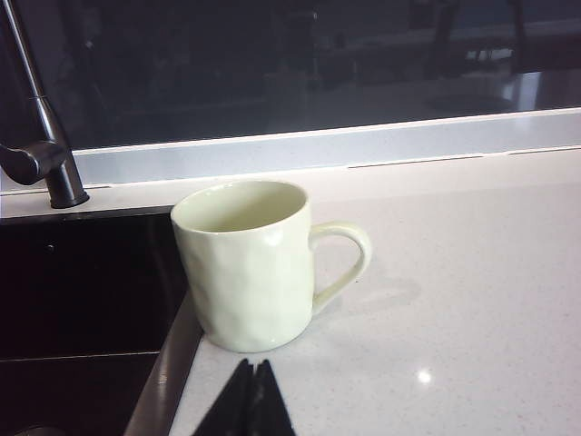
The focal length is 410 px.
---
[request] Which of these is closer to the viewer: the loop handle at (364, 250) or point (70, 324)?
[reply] the loop handle at (364, 250)
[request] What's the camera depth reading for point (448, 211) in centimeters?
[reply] 43.5 centimetres
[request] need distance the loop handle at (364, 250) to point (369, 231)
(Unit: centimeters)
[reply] 15.4 centimetres
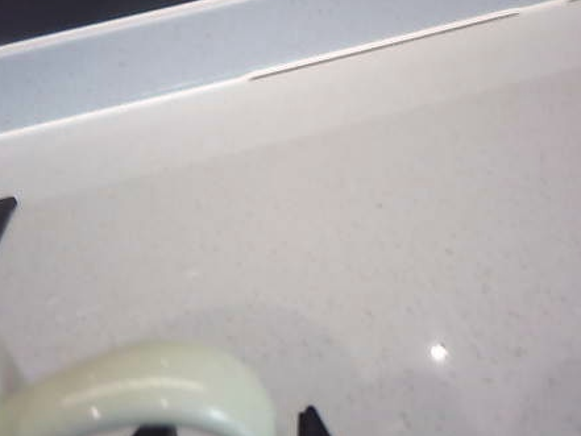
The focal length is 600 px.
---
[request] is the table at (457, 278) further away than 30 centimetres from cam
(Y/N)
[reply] N
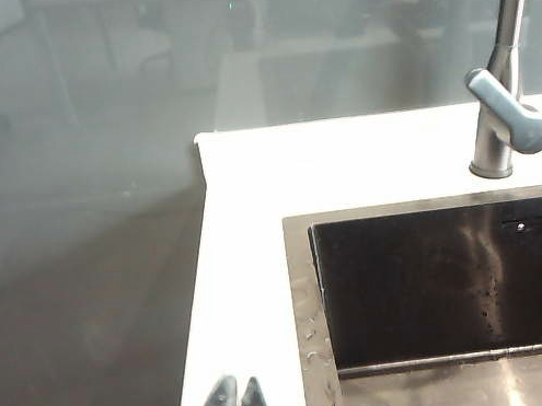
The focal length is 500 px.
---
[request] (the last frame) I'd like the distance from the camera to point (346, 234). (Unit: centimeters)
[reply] 50.5 centimetres
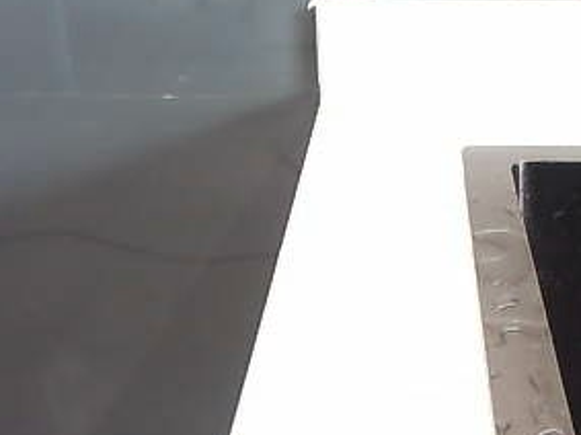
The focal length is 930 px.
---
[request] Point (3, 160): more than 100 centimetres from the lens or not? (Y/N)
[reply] N
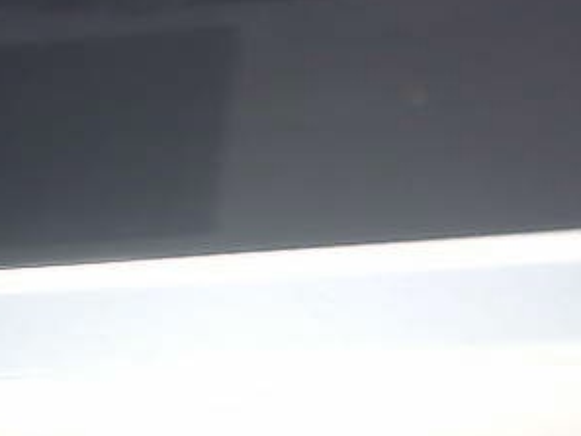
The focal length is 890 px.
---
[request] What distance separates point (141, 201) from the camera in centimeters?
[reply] 38.3 centimetres
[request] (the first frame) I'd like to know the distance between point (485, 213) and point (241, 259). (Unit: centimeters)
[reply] 29.7 centimetres
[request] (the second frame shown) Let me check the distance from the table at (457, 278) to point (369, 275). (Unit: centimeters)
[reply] 3.0 centimetres
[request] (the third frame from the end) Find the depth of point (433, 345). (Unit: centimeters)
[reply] 58.4 centimetres
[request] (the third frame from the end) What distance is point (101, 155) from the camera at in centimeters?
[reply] 61.2 centimetres
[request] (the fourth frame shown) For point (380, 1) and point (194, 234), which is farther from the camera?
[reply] point (194, 234)
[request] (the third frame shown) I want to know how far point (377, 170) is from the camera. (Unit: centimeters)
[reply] 59.2 centimetres
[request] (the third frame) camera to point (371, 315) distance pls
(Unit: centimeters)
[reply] 55.7 centimetres
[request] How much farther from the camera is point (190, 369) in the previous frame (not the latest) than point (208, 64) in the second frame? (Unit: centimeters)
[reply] 33.9 centimetres
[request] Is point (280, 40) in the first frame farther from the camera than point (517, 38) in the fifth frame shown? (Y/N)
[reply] Y
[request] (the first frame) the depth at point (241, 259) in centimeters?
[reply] 23.0 centimetres
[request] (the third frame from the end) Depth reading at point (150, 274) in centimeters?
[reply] 70.3 centimetres
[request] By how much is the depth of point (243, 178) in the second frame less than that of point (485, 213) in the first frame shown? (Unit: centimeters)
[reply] 13.5 centimetres
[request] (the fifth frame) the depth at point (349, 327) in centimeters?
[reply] 38.9 centimetres
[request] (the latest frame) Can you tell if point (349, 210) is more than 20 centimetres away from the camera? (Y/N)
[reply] Y
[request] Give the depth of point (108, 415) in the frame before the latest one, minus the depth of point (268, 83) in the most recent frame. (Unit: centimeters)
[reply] 39.8 centimetres
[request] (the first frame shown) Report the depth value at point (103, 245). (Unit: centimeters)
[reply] 43.4 centimetres
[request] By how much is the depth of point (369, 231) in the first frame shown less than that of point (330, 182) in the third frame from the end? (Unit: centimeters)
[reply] 17.1 centimetres
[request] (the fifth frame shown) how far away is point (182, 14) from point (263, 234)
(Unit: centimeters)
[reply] 10.0 centimetres
